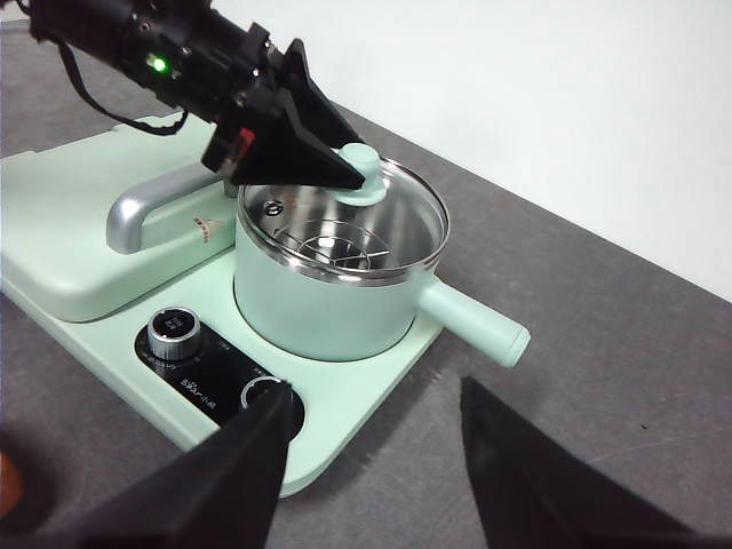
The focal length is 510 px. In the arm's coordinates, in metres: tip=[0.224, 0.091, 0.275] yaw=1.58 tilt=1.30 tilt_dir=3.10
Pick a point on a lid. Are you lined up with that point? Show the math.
Lid: pixel (344, 219)
Where the gripper would land, going straight down: below the picture
Error right in the picture ≈ -0.001 m
Error up in the picture ≈ 0.288 m
Picture right, in the arm's axes = (cos(yaw), sin(yaw)) = (cos(1.58), sin(1.58)) = (-0.009, 1.000)
Picture up, in the arm's axes = (-sin(yaw), cos(yaw)) = (-1.000, -0.009)
Move = error right × picture right + error up × picture up = -0.001 × (-0.009, 1.000) + 0.288 × (-1.000, -0.009) = (-0.288, -0.004) m
New position = tip + move = (0.224, 0.091) + (-0.288, -0.004) = (-0.064, 0.087) m
Distance to move = √((-0.288)² + (-0.004)²) = 0.288 m
Lined up (within 0.02 m)? 0.288 ≥ 0.02, so no
